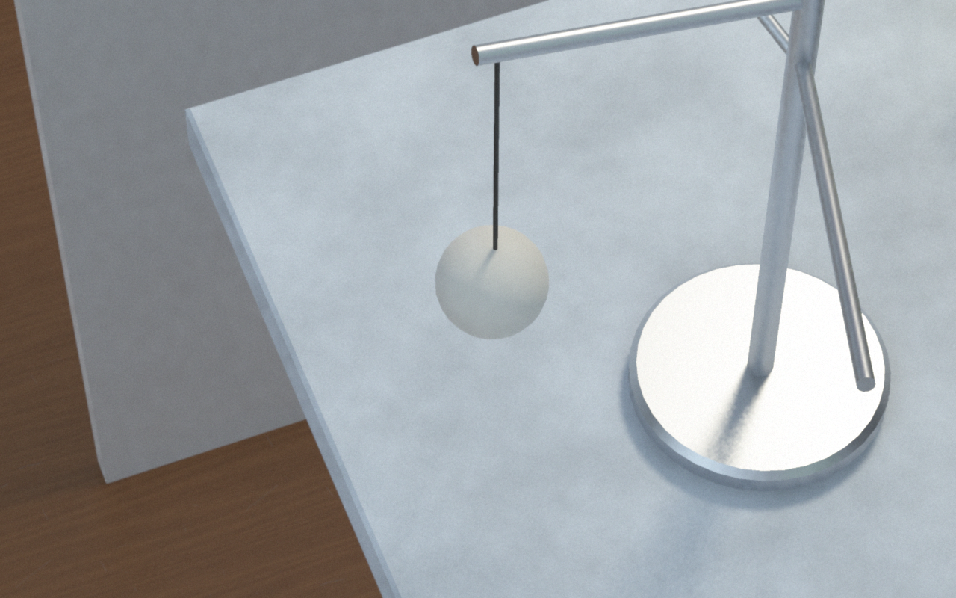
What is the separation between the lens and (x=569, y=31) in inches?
42.61

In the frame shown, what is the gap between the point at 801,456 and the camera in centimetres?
128.1

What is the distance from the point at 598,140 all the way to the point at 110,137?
63.1 cm

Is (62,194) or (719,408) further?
(62,194)

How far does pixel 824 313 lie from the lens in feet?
4.335

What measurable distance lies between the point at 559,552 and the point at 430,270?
0.149 m

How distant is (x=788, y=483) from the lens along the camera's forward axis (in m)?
1.281

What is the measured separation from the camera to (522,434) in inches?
51.31

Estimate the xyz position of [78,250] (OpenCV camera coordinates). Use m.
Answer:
(-0.257, -0.031, 2.033)

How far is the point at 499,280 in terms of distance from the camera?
1166 mm

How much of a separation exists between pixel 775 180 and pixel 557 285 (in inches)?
6.82

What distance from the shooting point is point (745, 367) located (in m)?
1.306

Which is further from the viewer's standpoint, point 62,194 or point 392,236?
point 62,194

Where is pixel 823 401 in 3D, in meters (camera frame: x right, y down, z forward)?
(0.141, 0.042, 1.296)

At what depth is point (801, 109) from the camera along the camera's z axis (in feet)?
3.802

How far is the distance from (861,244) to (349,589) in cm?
91.8

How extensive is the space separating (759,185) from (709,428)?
0.138m

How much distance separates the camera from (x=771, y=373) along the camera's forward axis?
130.4cm

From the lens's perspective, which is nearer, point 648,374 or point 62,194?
point 648,374

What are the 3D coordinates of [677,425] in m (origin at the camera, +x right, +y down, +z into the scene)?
(0.081, 0.052, 1.289)

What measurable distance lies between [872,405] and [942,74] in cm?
19.1
